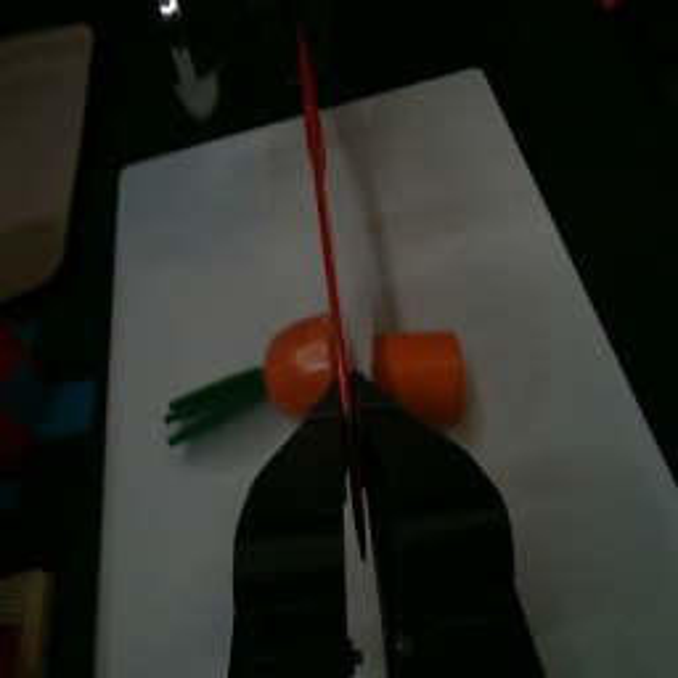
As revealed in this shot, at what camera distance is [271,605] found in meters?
0.07

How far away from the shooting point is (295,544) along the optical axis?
0.07 metres

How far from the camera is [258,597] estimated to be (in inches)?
2.74
